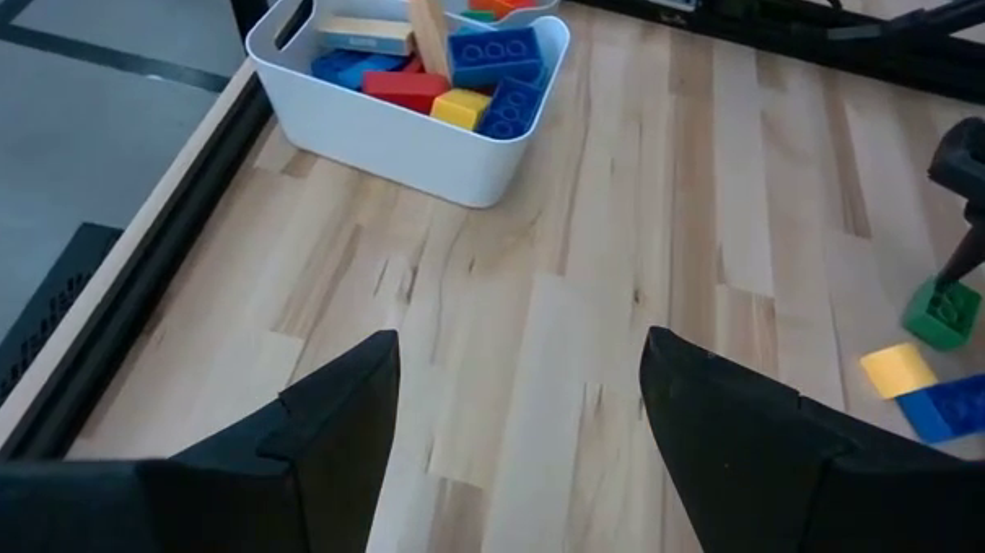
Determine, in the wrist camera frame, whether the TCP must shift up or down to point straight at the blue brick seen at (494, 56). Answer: up
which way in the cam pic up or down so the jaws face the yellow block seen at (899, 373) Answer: down
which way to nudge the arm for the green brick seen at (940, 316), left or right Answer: right
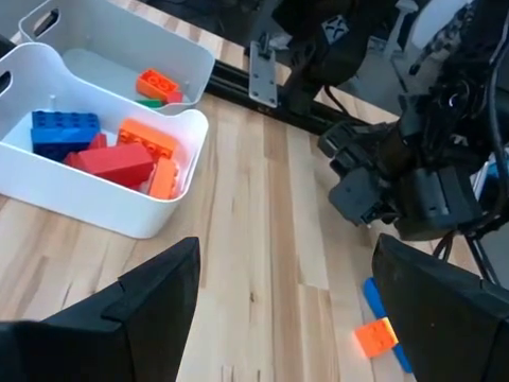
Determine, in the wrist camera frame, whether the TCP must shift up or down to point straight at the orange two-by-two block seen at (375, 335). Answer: down
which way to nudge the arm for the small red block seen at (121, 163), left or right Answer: left
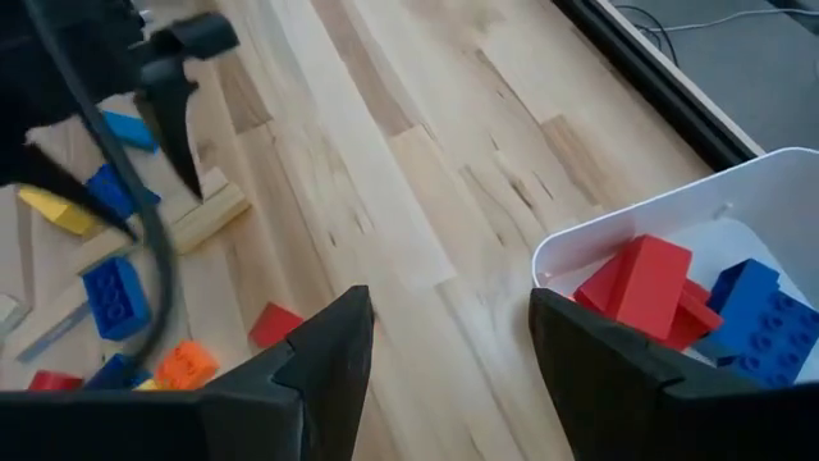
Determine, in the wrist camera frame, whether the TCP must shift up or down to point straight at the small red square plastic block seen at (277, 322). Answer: down
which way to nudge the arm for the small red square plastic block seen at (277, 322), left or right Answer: left
